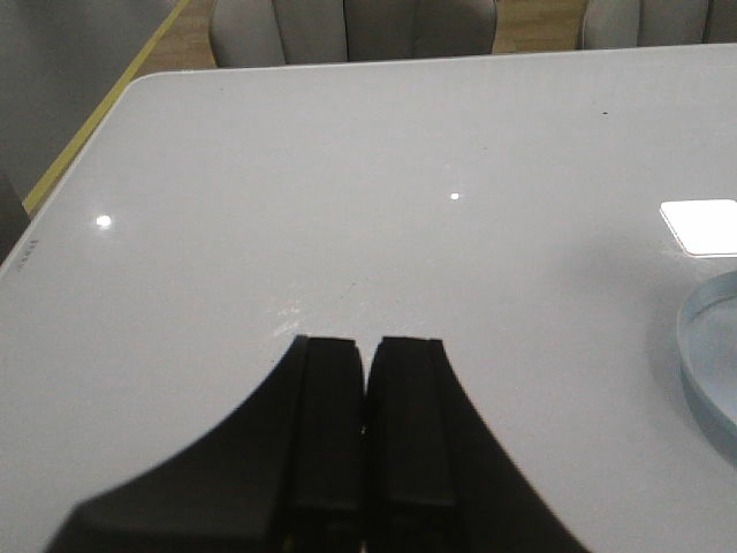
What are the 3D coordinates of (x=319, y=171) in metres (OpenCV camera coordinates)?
(-0.055, -0.088, 0.622)

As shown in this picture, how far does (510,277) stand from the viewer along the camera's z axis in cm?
48.0

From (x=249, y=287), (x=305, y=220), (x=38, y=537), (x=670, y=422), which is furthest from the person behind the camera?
(x=305, y=220)

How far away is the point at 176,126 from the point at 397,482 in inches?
28.00

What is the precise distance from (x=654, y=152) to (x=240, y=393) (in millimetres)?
489

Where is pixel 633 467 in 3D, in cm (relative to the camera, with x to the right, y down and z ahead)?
(16.3, 13.4, 35.2)

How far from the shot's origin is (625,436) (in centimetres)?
36.8

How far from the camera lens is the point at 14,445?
1.279 feet

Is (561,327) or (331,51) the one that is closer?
(561,327)

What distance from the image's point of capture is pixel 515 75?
761 mm

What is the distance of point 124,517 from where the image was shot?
6.1cm

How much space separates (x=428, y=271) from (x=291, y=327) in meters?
0.128

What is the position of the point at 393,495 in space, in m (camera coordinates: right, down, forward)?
(0.003, 0.030, 0.071)

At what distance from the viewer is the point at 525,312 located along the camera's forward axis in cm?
45.0

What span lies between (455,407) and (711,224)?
1.704 ft

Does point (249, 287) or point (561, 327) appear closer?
point (561, 327)

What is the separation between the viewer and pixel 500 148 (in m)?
0.632

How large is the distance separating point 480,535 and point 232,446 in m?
0.033

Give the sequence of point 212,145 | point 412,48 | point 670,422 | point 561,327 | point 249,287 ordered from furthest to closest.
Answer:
point 412,48
point 212,145
point 249,287
point 561,327
point 670,422

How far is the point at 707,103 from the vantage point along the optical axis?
0.676 m

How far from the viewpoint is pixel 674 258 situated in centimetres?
48.5
